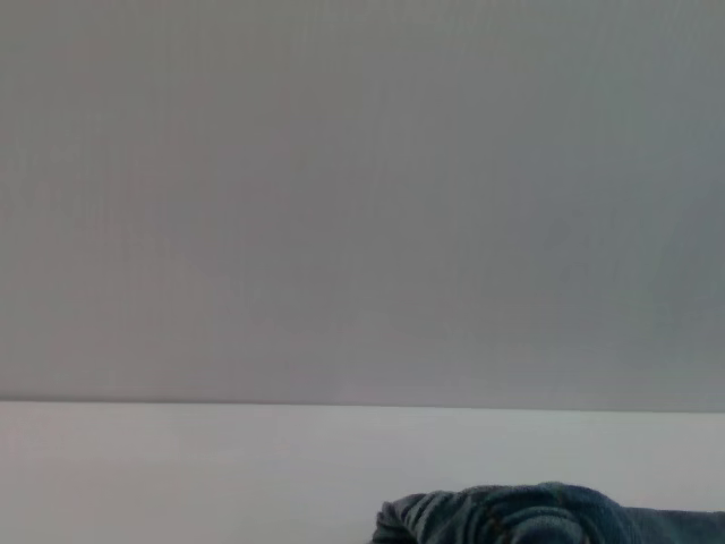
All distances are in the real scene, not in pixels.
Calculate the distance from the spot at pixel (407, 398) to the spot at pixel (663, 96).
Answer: 22.8 cm
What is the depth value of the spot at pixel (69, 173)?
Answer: 32.7 cm
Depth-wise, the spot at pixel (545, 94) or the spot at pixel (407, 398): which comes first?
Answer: the spot at pixel (545, 94)
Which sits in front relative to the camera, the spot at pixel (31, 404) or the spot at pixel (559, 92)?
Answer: the spot at pixel (559, 92)
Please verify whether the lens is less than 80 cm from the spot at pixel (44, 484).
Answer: yep
